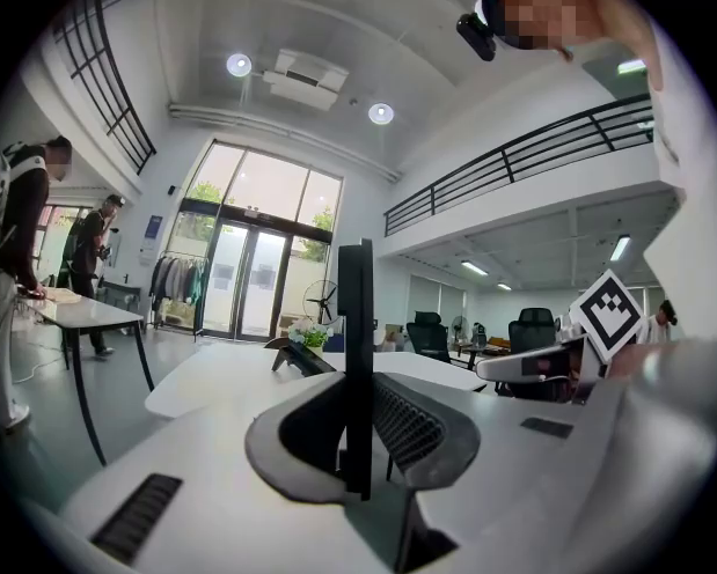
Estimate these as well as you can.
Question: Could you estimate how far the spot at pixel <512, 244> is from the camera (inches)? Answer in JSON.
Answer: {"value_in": 104.5}

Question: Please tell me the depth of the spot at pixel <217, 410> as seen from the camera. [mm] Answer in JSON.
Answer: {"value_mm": 277}

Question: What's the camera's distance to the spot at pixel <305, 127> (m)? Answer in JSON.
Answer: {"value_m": 3.372}

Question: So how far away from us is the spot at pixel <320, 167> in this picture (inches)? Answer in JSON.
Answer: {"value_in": 157.2}

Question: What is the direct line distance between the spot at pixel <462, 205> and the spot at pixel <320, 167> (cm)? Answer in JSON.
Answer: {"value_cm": 362.6}

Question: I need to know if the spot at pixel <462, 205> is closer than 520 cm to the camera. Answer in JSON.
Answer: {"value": true}

